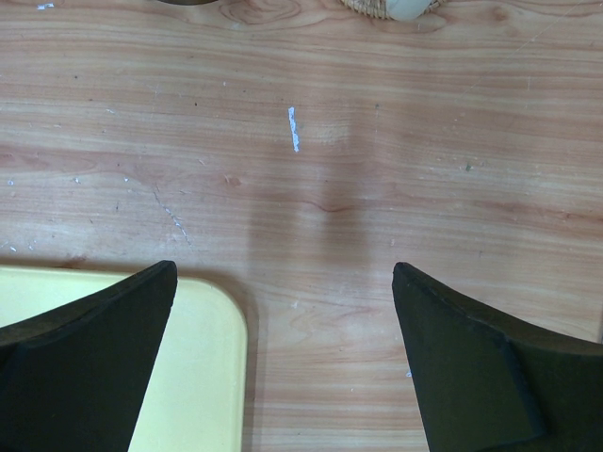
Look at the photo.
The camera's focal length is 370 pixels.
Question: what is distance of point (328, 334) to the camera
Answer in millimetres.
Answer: 231 millimetres, roughly.

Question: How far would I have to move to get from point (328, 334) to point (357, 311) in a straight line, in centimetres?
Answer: Best guess: 2.4 centimetres.

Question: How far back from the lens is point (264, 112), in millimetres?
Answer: 215 millimetres from the camera.

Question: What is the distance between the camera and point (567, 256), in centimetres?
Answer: Estimated at 22.9 centimetres.

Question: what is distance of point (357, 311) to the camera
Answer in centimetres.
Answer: The camera is 23.0 centimetres from point (357, 311).

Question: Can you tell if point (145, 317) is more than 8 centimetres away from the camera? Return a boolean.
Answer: true

